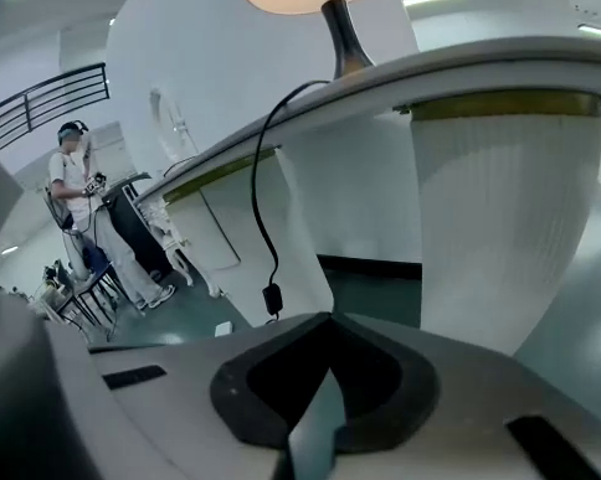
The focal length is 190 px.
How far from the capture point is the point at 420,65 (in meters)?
0.066

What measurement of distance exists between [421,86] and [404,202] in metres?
0.631

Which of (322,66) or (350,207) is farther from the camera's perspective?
(350,207)

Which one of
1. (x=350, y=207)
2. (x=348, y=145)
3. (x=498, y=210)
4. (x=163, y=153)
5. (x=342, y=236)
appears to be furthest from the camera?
(x=163, y=153)

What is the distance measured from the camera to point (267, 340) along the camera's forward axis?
0.082 metres

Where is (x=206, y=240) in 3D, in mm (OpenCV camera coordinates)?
(-257, 3, 499)

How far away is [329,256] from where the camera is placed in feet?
3.320

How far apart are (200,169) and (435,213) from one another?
37.3 cm

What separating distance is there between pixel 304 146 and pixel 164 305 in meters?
1.668

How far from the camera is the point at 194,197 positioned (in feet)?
1.445

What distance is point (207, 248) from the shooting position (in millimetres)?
514

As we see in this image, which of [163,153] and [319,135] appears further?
[163,153]

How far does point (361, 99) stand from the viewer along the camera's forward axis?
106mm

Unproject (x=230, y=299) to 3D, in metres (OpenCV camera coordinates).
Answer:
(-0.255, 0.215, 0.664)

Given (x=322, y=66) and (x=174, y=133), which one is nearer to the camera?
(x=322, y=66)

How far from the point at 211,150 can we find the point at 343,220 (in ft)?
2.242

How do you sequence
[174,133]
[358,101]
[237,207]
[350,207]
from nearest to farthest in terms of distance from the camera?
[358,101] < [237,207] < [350,207] < [174,133]

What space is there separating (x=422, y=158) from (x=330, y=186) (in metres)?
0.578

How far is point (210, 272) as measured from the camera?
57.8 centimetres

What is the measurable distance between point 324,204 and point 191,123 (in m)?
1.070

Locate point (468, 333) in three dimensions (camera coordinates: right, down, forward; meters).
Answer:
(0.291, 0.178, 0.241)

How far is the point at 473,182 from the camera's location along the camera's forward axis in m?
0.140

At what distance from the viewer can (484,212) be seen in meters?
0.143
